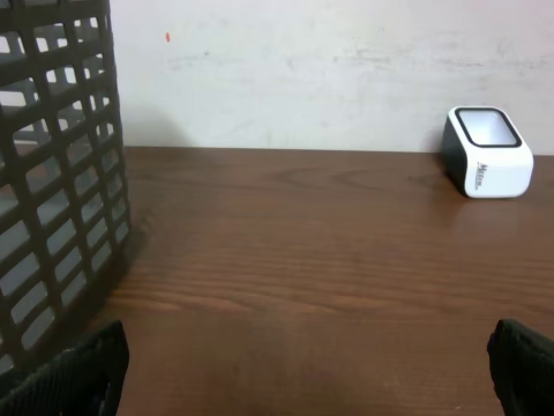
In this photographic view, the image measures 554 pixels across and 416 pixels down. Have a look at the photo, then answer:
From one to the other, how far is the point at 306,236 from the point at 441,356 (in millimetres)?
184

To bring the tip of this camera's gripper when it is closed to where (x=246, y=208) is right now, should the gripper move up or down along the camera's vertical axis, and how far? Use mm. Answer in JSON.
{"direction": "up", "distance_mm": 33}

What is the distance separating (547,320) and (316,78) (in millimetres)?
419

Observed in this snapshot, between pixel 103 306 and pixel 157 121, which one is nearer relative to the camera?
pixel 103 306

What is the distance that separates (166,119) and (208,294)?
14.13 inches

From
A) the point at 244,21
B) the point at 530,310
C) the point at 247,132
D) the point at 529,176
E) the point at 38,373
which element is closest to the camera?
the point at 38,373

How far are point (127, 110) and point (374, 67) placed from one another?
0.39 meters

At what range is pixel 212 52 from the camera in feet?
1.79

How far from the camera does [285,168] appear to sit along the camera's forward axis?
55.9 cm

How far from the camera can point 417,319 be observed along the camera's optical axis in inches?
12.12

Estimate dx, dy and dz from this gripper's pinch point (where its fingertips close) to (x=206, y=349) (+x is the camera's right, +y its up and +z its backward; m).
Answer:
(-0.061, -0.075, -0.198)

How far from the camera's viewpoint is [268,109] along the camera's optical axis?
0.58m

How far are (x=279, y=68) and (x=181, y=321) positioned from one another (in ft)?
1.27

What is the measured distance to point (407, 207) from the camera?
458mm

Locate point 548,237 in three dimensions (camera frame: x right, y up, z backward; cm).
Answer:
(30.5, -3.3, -39.6)

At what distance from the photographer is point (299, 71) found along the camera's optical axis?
54.9cm

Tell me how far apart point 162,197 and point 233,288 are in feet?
0.67

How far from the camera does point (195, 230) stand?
429 mm

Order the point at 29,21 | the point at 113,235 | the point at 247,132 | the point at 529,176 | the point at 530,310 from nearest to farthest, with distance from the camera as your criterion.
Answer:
the point at 29,21 → the point at 530,310 → the point at 113,235 → the point at 529,176 → the point at 247,132

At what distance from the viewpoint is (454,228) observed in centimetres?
41.6

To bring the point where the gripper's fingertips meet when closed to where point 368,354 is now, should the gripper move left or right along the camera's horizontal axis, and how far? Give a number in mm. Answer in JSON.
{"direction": "right", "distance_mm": 64}

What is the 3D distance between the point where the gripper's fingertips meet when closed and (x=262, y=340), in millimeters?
215

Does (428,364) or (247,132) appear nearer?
(428,364)

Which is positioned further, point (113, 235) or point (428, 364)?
point (113, 235)

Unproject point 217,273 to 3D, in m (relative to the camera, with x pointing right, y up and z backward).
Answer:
(-0.057, -0.063, -0.367)

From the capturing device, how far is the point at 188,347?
0.969 ft

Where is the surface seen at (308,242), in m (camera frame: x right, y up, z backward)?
(0.035, -0.037, -0.404)
